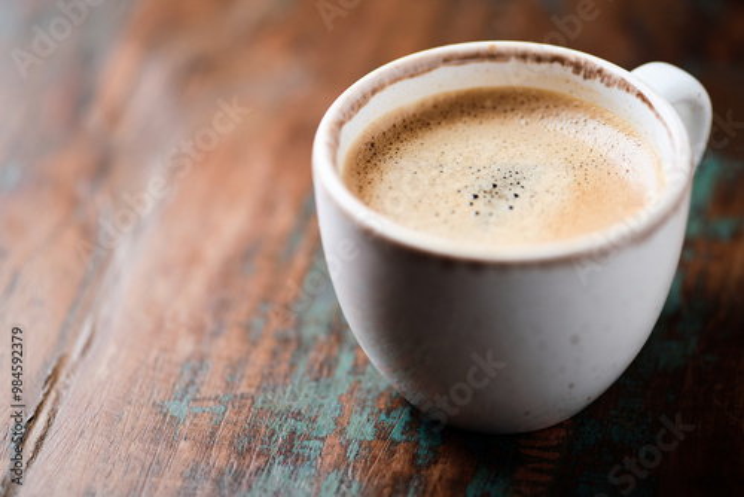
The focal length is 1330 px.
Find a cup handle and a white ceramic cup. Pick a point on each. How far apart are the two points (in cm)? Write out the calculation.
Cup handle: pixel (682, 101), depth ≈ 29.5 cm
White ceramic cup: pixel (509, 295), depth ≈ 24.9 cm
Gap in the image plane ≈ 6.0 cm
Depth gap = 29.5 - 24.9 = 4.6 cm
Distance = √(gap in the image plane² + depth gap²) = √(6.0² + 4.6²) = 7.6 cm
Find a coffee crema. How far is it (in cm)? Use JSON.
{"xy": [503, 167], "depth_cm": 28.8}
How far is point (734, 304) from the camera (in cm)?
31.4
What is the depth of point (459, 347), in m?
0.261
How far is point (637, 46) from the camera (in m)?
0.399
